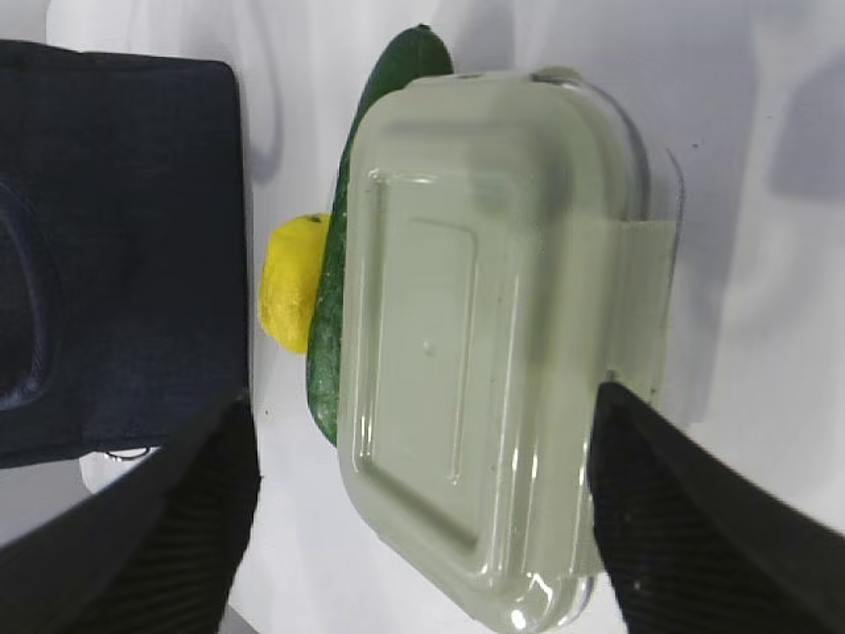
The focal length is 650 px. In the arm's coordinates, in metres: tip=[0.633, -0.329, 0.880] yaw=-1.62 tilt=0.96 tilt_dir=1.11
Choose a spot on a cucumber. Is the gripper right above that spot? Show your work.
Cucumber: pixel (415, 56)
Spot straight below the gripper: (565, 393)
Error right in the image ~ -0.095 m
Error up in the image ~ 0.099 m
Image right, in the arm's axes = (cos(yaw), sin(yaw)) = (cos(-1.62), sin(-1.62)) = (-0.049, -0.999)
Image up, in the arm's axes = (-sin(yaw), cos(yaw)) = (0.999, -0.049)
Move = error right * image right + error up * image up = -0.095 * (-0.049, -0.999) + 0.099 * (0.999, -0.049) = (0.104, 0.090) m
Goal = tip + move = (0.633, -0.329) + (0.104, 0.090) = (0.737, -0.239) m
Length of the move = sqrt(0.104**2 + 0.090**2) = 0.138 m
Lined up (within 0.02 m)? 0.138 >= 0.02, so no
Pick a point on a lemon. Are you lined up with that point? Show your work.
Lemon: pixel (297, 243)
Spot straight below the gripper: (565, 393)
Error right in the image ~ -0.161 m
Error up in the image ~ 0.032 m
Image right, in the arm's axes = (cos(yaw), sin(yaw)) = (cos(-1.62), sin(-1.62)) = (-0.049, -0.999)
Image up, in the arm's axes = (-sin(yaw), cos(yaw)) = (0.999, -0.049)
Move = error right * image right + error up * image up = -0.161 * (-0.049, -0.999) + 0.032 * (0.999, -0.049) = (0.040, 0.159) m
Goal = tip + move = (0.633, -0.329) + (0.040, 0.159) = (0.673, -0.170) m
Length of the move = sqrt(0.040**2 + 0.159**2) = 0.164 m
Lined up (within 0.02 m)? 0.164 >= 0.02, so no
